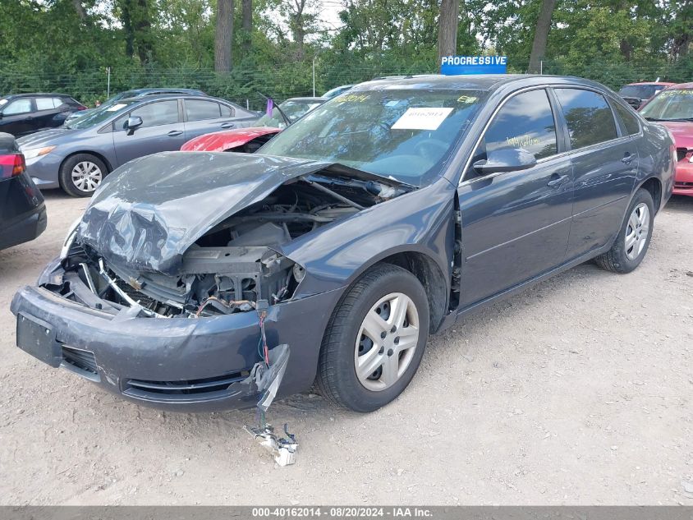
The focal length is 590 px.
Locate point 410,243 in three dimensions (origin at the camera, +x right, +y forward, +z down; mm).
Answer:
(339, 3114, -86)

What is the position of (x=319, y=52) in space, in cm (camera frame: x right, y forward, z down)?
(-127, 2809, -987)

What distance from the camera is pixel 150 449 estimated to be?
9.56 ft

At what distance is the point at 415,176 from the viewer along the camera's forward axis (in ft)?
11.3

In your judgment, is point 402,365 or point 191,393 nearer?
point 191,393

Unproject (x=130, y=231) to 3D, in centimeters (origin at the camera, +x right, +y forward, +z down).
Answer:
(-109, 299, -15)

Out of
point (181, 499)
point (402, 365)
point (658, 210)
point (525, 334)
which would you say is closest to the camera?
point (181, 499)

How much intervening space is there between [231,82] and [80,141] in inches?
496

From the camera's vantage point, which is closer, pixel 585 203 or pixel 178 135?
pixel 585 203

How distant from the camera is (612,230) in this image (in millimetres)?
4833

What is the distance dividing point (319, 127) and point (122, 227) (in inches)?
68.9

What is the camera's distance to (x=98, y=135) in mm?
9287

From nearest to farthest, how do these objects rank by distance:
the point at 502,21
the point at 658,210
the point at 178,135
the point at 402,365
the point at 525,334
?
the point at 402,365 → the point at 525,334 → the point at 658,210 → the point at 178,135 → the point at 502,21

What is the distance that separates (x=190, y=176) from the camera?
3.27m

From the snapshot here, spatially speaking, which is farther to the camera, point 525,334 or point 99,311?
point 525,334

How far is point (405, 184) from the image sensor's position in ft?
11.0

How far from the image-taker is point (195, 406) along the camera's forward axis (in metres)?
2.60

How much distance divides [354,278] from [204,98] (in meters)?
8.62

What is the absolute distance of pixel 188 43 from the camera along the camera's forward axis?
116 feet

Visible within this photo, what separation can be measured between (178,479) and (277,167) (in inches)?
63.3

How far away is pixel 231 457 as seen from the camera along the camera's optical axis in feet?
9.33

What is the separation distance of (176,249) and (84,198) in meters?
7.24

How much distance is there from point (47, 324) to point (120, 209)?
0.68 meters
